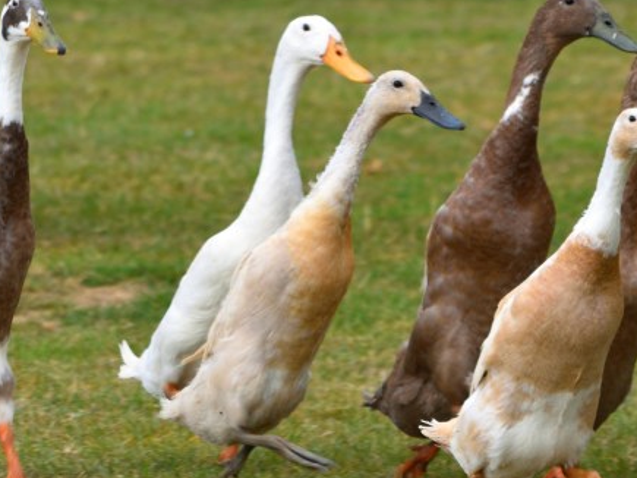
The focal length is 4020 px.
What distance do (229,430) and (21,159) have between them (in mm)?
1155

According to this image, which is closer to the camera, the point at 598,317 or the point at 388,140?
the point at 598,317

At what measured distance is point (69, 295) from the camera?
69.8 feet

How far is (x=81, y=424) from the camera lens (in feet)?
52.4

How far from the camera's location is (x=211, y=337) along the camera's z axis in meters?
13.8

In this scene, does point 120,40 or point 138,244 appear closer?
point 138,244

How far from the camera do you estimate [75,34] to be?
40.2 metres

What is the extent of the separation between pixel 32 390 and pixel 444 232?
3.65m

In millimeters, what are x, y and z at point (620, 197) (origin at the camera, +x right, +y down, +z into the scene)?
(922, -128, 12285)

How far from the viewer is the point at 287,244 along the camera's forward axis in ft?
44.3

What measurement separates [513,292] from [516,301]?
16 centimetres

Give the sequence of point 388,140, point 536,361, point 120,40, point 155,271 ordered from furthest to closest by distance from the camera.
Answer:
point 120,40, point 388,140, point 155,271, point 536,361

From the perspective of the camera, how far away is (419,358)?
14.1 metres

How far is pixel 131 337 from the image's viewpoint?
1949 centimetres

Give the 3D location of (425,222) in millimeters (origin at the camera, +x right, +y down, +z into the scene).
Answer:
(664, -105, 24982)

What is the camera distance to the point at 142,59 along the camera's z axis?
124 ft

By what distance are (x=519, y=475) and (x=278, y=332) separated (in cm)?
128

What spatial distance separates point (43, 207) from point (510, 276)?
12188 millimetres

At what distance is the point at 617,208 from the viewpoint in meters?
12.2

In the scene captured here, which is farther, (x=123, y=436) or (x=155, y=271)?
(x=155, y=271)

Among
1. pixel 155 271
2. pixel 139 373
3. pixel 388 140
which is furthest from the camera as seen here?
pixel 388 140

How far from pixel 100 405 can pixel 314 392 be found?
1201mm

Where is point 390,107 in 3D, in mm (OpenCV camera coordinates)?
(243, -443, 13592)
